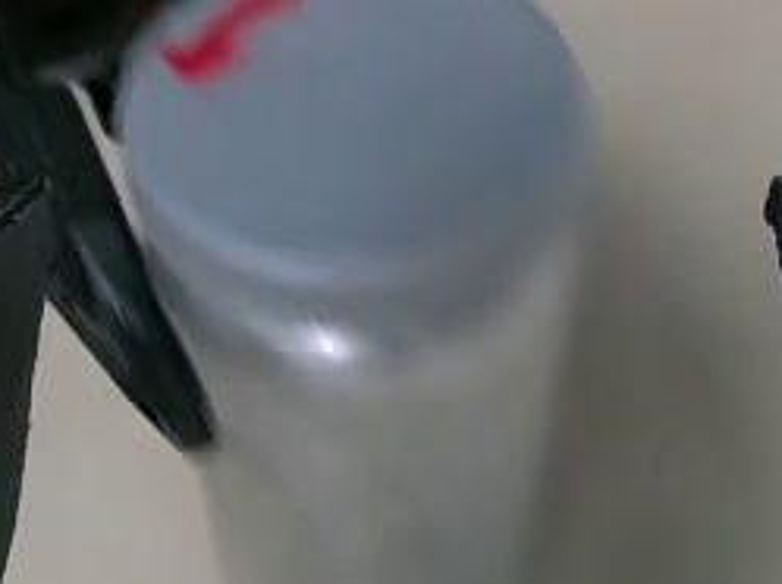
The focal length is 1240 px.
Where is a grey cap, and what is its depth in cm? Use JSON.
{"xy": [350, 120], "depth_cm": 12.9}
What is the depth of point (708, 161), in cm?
30.9
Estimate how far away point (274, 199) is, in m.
0.125
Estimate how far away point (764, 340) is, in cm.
27.3
